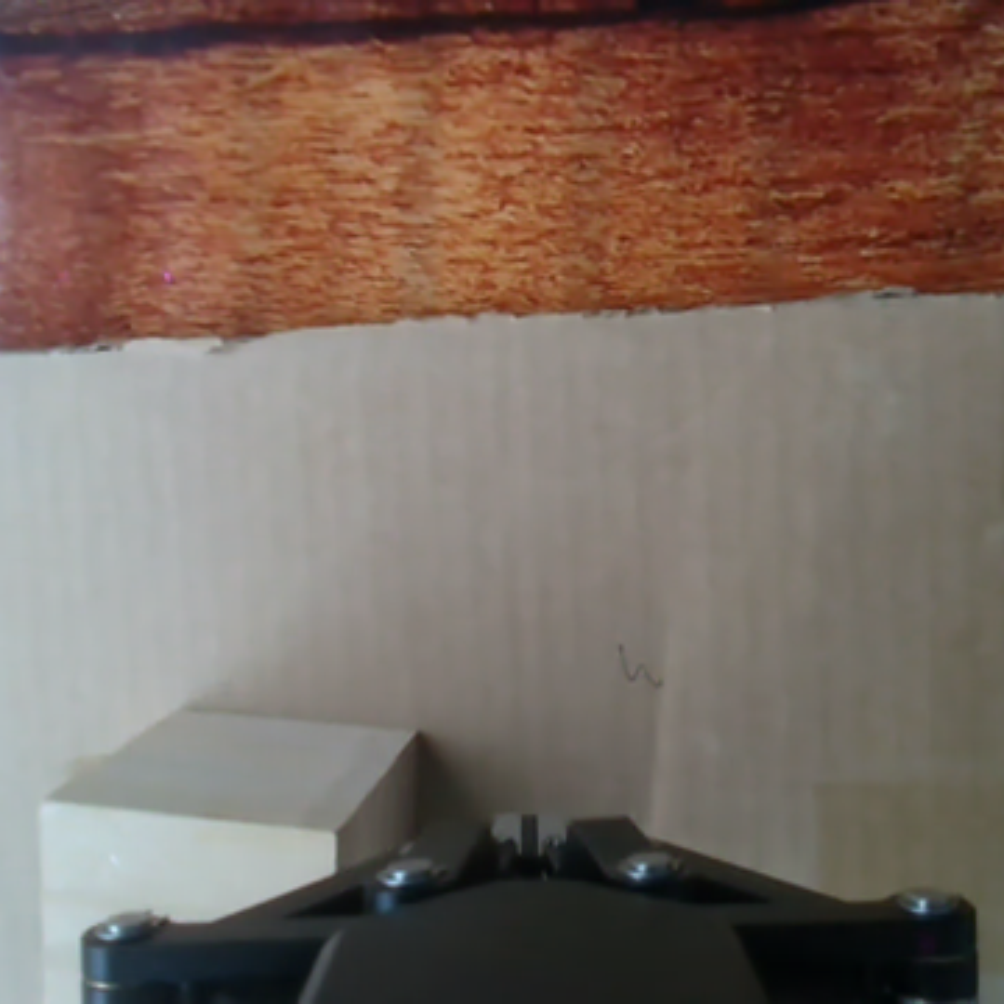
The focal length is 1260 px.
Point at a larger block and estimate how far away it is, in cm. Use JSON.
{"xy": [238, 804], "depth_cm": 24.7}
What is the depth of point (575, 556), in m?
0.283
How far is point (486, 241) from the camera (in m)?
0.284
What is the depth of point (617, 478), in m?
0.280
